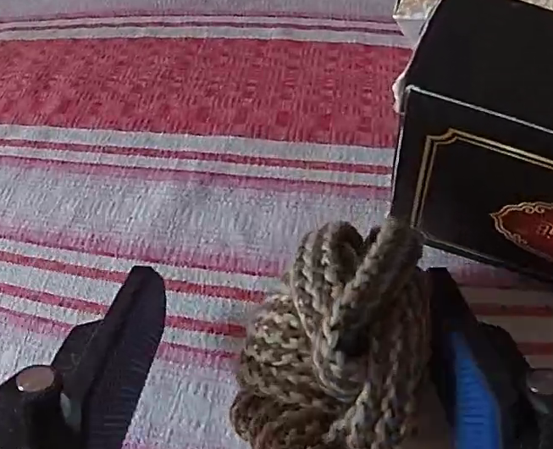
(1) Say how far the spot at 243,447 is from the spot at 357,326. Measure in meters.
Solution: Approximately 0.060 m.
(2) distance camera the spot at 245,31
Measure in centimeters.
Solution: It's 23.3 cm away.
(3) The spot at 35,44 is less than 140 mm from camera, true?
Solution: no
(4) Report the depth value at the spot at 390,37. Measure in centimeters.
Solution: About 22.4 cm from the camera.
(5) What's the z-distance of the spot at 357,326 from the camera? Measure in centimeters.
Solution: Roughly 9.8 cm.
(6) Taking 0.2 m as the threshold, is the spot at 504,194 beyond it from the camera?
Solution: no
